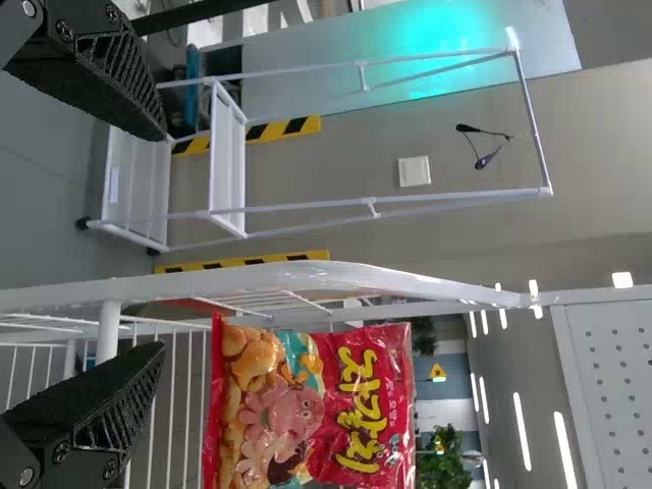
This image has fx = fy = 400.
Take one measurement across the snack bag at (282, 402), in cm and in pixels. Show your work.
Physical span ~ 20.6 cm
Opposite edges: (211, 402), (412, 402)
Span in the image = 412 - 211 = 201 px
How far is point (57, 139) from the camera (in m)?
1.34
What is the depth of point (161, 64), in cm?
196.9
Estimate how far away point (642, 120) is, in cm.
143.7
